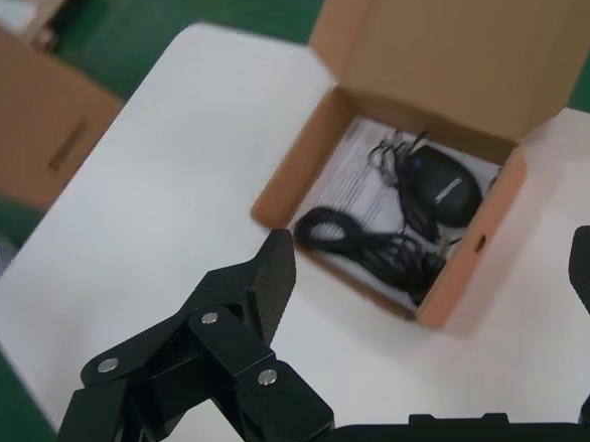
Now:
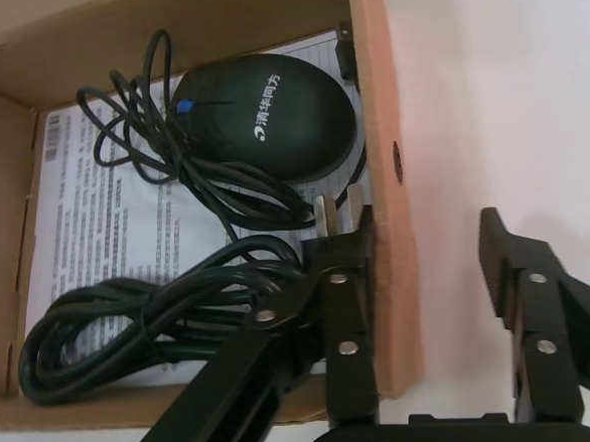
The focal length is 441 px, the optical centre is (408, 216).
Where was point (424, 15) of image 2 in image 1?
[535, 176]
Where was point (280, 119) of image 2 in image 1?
[455, 204]
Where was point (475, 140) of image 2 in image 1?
[539, 242]
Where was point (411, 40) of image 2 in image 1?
[525, 186]
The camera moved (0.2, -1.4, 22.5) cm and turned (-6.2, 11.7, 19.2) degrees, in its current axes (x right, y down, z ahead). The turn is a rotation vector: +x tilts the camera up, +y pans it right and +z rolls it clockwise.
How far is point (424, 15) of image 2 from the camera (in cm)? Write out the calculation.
Same point in image 1: (535, 176)
Lens distortion: small
Without the rotation = (535, 176) rotated by (6.2, -11.7, -19.2) degrees = (417, 106)
Parallax in y = 106 − 15 = 91 px
Pixels from centre = 106 − 216 = -110 px
Depth = (focal length × move down − pixels from centre × move ahead) ÷ parallax = (441 × (-1.4) − (-110) × 22.5) ÷ 91 = (-617.4 − (-2475)) ÷ 91 = 1857.6 ÷ 91 = 20.4 cm
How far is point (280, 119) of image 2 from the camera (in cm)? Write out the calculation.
Same point in image 1: (455, 204)
Lens distortion: small
Without the rotation = (455, 204) rotated by (6.2, -11.7, -19.2) degrees = (352, 157)
Parallax in x = 352 − 280 = 72 px
Pixels from centre = 352 − 408 = -56 px
Depth = (focal length × move right − pixels from centre × move ahead) ÷ parallax = (441 × 0.2 − (-56) × 22.5) ÷ 72 = (88.2 − (-1260)) ÷ 72 = 1348.2 ÷ 72 = 18.7 cm
